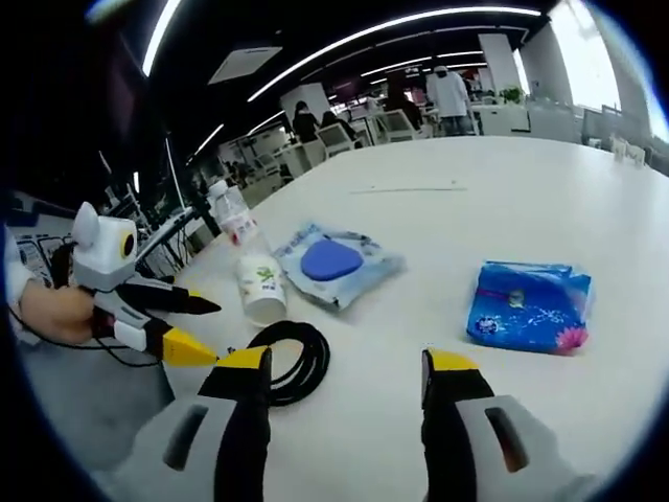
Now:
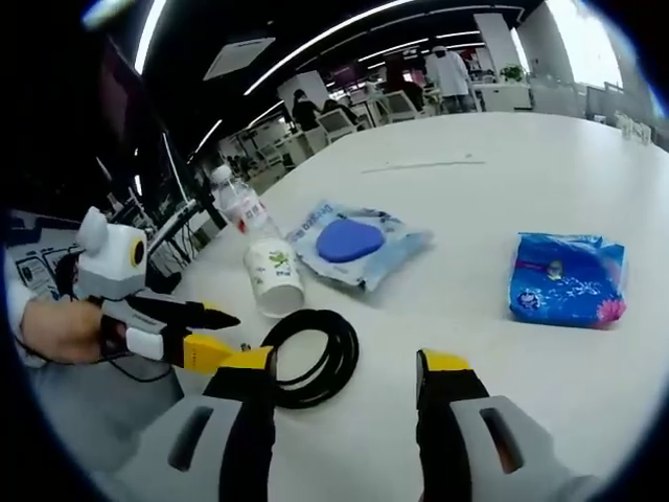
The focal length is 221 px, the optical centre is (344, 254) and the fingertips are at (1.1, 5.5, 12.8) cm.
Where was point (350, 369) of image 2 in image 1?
[319, 376]
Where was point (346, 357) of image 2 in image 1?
[317, 365]
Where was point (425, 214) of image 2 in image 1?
[404, 239]
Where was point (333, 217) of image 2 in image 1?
[319, 236]
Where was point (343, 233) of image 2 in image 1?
[325, 253]
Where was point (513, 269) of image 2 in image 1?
[474, 296]
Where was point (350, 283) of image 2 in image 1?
[327, 301]
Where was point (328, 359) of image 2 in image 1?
[302, 366]
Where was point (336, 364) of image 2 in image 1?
[307, 371]
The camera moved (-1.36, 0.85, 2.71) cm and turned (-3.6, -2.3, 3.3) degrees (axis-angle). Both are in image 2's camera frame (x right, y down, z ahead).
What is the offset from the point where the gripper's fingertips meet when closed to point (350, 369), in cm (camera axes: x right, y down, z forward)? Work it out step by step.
Match in image 1: (319, 376)
Lens distortion: too large to triangulate
Estimated depth ≈ 16.1 cm
Right of the camera ≈ 0.5 cm
Down from the camera ≈ 9.3 cm
Offset = (right, down, depth) - fingertips = (0.5, 9.3, 16.1) - (1.1, 5.5, 12.8) = (-0.6, 3.8, 3.3) cm
Between the fingers? no
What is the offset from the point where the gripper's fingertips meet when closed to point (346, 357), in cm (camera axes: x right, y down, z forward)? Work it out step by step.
Match in image 1: (317, 365)
Lens distortion: too large to triangulate
Estimated depth ≈ 16.9 cm
Right of the camera ≈ 0.2 cm
Down from the camera ≈ 8.5 cm
Offset = (right, down, depth) - fingertips = (0.2, 8.5, 16.9) - (1.1, 5.5, 12.8) = (-0.9, 3.0, 4.1) cm
Between the fingers? no
